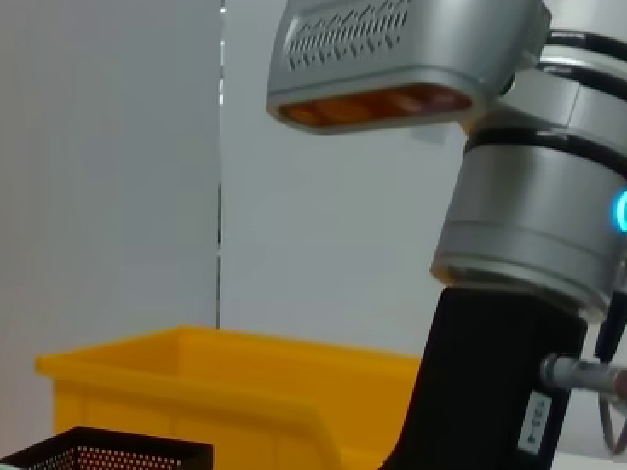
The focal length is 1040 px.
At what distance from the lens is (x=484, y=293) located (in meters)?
0.335

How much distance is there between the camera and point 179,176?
0.910 meters

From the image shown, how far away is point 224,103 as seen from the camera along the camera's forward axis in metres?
0.972

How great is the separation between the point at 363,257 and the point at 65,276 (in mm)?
291

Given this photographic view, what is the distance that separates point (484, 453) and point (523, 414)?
0.055 feet

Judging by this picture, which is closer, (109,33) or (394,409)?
(394,409)

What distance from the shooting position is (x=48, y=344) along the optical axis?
2.454 feet

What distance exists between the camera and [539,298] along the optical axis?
328mm

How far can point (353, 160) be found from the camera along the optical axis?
93.9cm

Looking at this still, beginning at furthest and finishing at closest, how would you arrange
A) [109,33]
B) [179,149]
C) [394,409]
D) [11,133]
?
[179,149]
[109,33]
[11,133]
[394,409]

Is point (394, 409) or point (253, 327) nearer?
point (394, 409)

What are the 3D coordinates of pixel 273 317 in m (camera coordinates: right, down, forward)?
(-0.037, 0.078, 0.973)

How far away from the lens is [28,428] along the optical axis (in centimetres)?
73.2

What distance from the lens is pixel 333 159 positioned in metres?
0.944

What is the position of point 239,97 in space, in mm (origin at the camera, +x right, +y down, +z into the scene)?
(-69, -129, 969)

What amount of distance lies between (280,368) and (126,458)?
195mm

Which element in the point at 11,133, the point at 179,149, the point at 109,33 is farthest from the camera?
the point at 179,149

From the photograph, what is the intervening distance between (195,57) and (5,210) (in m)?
0.289

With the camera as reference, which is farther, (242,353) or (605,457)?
(605,457)

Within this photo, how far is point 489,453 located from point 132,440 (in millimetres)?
197

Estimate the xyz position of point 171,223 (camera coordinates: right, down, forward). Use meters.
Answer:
(-0.124, -0.010, 0.898)

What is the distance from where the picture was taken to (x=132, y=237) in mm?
842

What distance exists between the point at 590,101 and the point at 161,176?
0.591m
